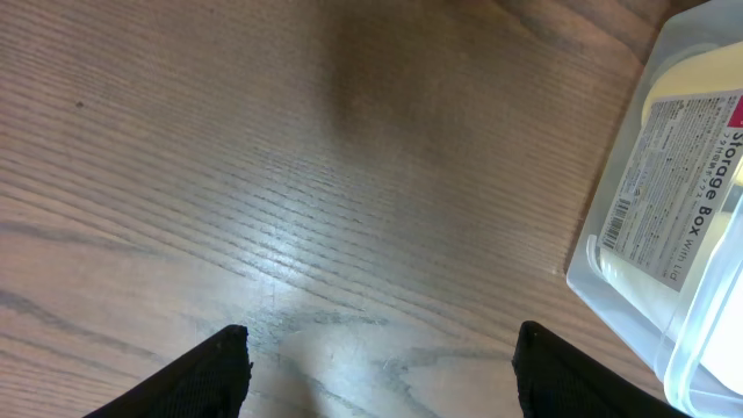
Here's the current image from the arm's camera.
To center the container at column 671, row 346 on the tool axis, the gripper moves 12cm to the right and 4cm down.
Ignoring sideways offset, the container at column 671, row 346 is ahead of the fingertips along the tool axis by 4cm.
